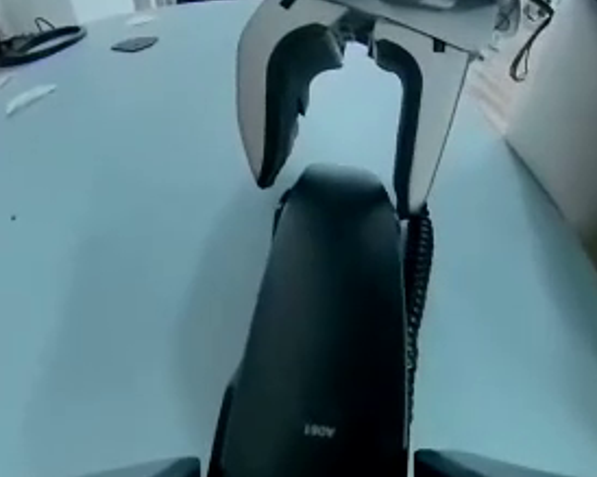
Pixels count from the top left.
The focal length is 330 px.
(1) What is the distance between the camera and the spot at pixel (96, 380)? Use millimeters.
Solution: 136 mm.
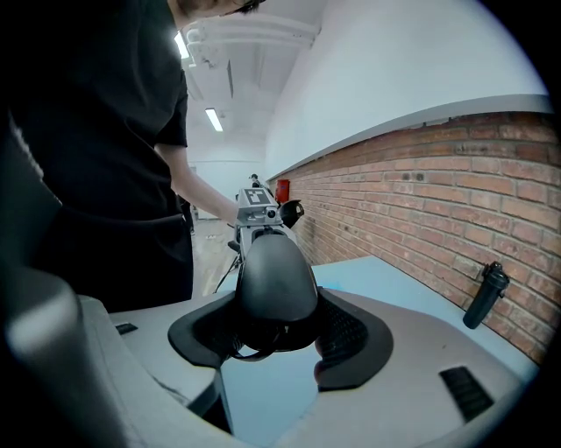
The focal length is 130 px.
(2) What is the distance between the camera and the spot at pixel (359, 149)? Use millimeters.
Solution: 704 mm.
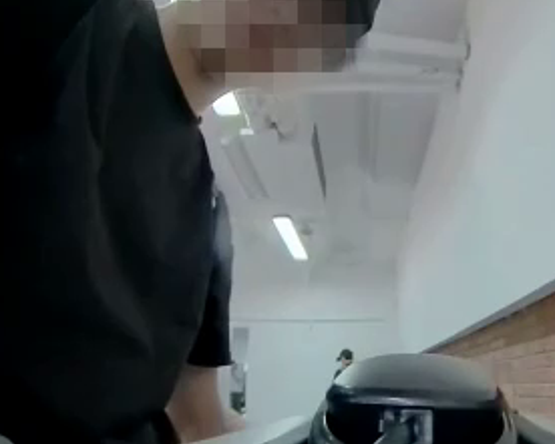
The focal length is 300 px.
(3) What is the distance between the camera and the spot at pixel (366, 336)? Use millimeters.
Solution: 4177 mm.
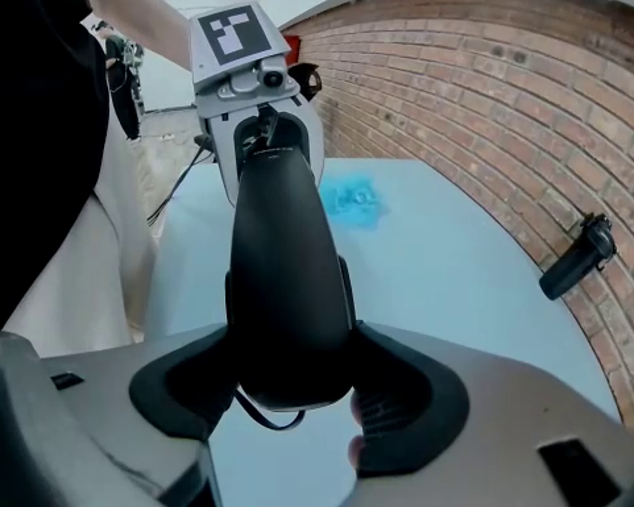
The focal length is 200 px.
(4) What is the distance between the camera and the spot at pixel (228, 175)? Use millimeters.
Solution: 161 mm.
